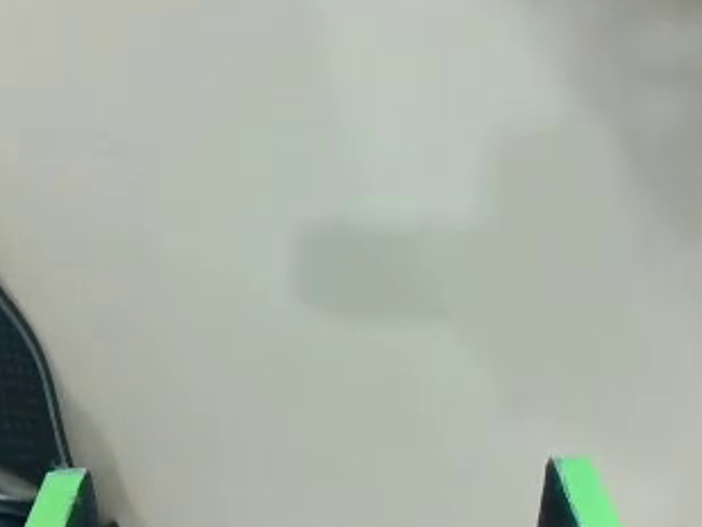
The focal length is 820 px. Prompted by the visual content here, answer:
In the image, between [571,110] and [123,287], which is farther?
[123,287]

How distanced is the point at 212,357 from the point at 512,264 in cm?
13.0

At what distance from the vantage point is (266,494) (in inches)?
13.77

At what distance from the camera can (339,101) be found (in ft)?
1.047

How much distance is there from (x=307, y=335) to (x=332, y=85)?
0.332ft

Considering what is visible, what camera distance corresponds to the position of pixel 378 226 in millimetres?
325

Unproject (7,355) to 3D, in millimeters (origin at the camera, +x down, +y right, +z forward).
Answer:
(39, -144, 326)

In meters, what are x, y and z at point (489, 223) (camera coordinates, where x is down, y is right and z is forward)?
(-0.015, 0.054, 0.319)

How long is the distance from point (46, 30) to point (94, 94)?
0.037 m

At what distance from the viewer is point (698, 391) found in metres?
0.319

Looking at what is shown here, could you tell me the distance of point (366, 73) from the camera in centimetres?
31.6

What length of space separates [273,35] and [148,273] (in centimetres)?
11.2

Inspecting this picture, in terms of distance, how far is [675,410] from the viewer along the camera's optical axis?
0.321 metres

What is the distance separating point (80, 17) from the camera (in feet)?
1.070

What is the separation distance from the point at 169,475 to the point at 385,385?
4.20 inches

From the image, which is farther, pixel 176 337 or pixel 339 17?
pixel 176 337

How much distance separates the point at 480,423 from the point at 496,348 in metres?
0.032

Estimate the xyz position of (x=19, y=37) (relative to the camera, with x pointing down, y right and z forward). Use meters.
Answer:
(-0.099, -0.144, 0.331)

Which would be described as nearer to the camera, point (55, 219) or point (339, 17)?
point (339, 17)

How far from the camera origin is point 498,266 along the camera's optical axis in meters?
0.322

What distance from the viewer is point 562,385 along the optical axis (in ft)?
1.070
